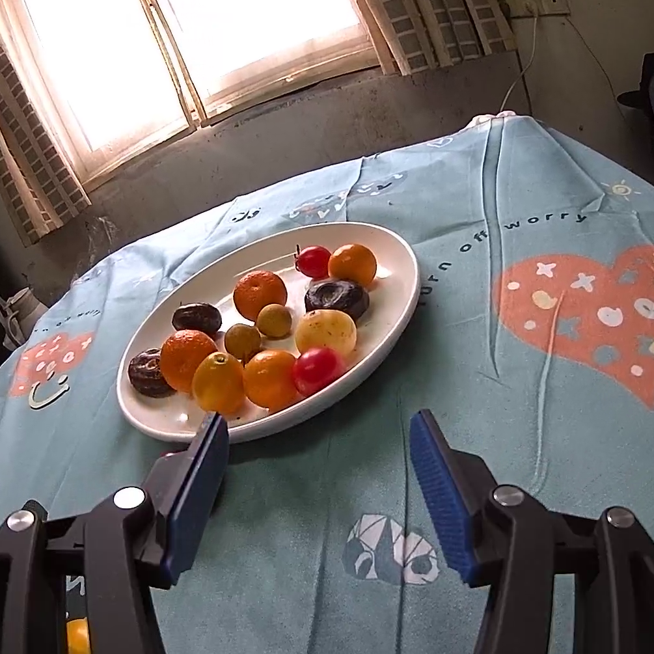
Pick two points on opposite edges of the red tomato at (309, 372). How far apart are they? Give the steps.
Real size ≈ 2.9 cm
Opposite edges: (294, 383), (337, 354)
Size in pixels = √((337 - 294)² + (383 - 354)²) = 52 px
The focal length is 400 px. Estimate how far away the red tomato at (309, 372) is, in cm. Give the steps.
Depth = focal length × real size / size in pixels = 400 × 2.9 / 52 = 22.3 cm
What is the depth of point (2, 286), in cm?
131.8
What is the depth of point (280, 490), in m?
0.204
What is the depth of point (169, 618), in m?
0.154
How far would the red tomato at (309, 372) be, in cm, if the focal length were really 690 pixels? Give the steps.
Depth = focal length × real size / size in pixels = 690 × 2.9 / 52 = 38.5 cm
